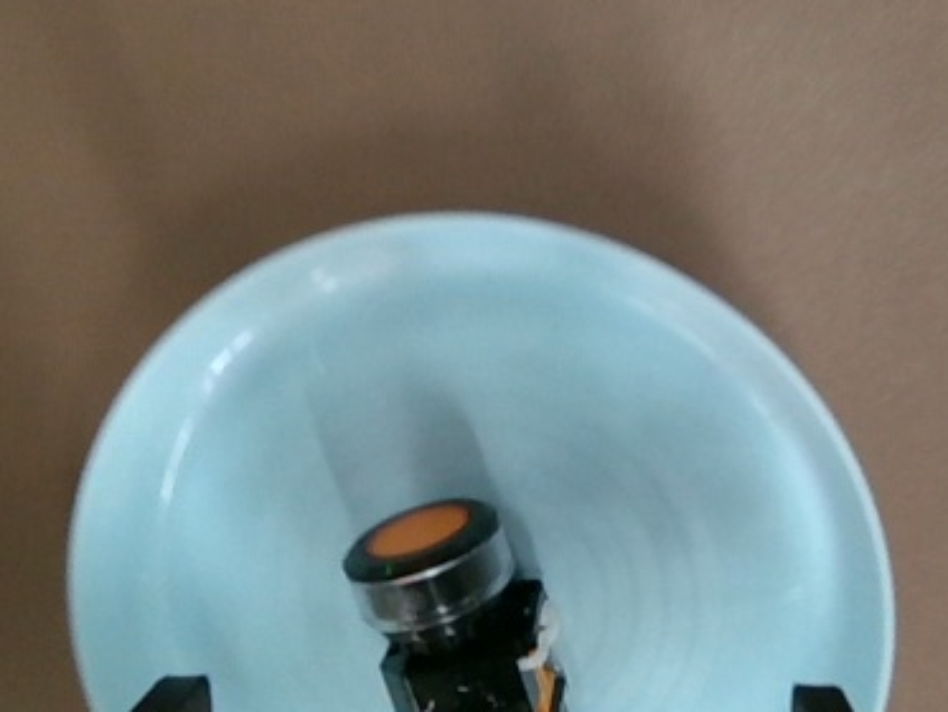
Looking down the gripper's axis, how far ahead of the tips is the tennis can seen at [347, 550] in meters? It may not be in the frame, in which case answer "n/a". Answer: n/a
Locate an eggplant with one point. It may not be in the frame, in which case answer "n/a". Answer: n/a
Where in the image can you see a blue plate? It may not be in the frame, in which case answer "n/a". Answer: [212, 476]
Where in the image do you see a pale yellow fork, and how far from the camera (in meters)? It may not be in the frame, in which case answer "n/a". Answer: n/a
